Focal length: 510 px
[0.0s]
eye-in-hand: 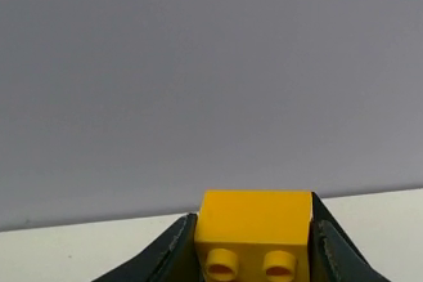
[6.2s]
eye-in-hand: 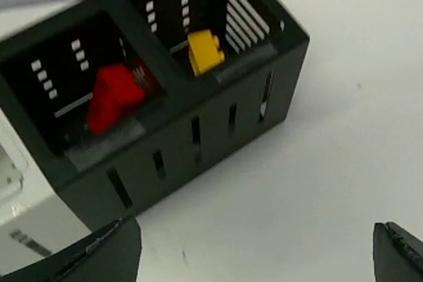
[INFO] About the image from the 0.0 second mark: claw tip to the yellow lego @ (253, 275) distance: 1.6 centimetres
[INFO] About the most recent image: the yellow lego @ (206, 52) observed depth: 40.8 centimetres
